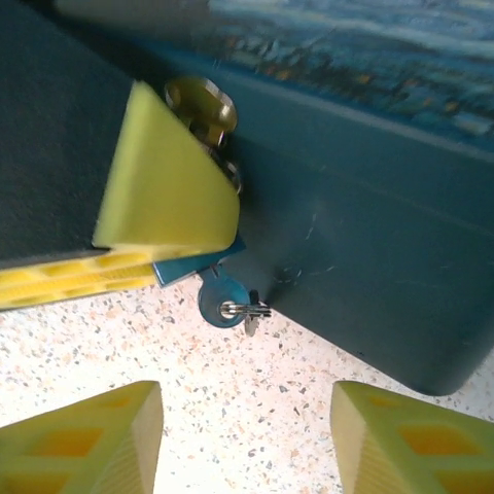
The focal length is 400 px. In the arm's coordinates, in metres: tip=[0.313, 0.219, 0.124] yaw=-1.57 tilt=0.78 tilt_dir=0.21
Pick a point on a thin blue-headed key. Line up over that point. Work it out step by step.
Thin blue-headed key: at (220, 301)
Going straight down, the gripper lands at: (291, 386)
Error right in the picture ≈ -0.008 m
Error up in the picture ≈ 0.025 m
Picture right, in the arm's axes = (cos(yaw), sin(yaw)) = (cos(-1.57), sin(-1.57)) = (0.001, -1.000)
Picture up, in the arm's axes = (-sin(yaw), cos(yaw)) = (1.000, 0.001)
Move = error right × picture right + error up × picture up = -0.008 × (0.001, -1.000) + 0.025 × (1.000, 0.001) = (0.025, 0.008) m
Goal = tip + move = (0.313, 0.219) + (0.025, 0.008) = (0.338, 0.227) m
Distance to move = √(0.025² + 0.008²) = 0.026 m
Already lined up (within 0.02 m)? 0.026 ≥ 0.02, so no
